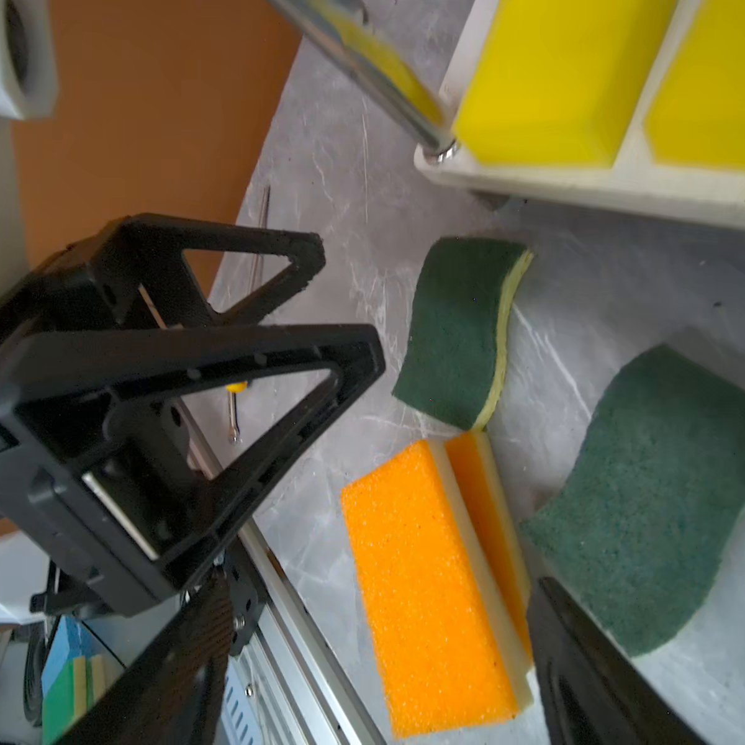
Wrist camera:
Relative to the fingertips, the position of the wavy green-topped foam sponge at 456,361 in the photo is higher.
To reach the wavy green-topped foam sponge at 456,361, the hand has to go right.
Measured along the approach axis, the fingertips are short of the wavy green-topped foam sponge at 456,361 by 17.0 cm.
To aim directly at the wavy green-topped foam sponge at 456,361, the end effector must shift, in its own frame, down.
